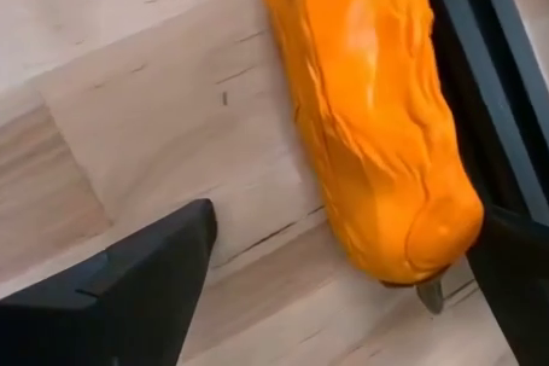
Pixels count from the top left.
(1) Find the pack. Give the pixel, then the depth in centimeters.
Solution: Pack not found
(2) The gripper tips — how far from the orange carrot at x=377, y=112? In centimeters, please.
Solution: 3 centimetres
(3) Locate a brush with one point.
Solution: No brush visible
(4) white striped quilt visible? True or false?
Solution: False
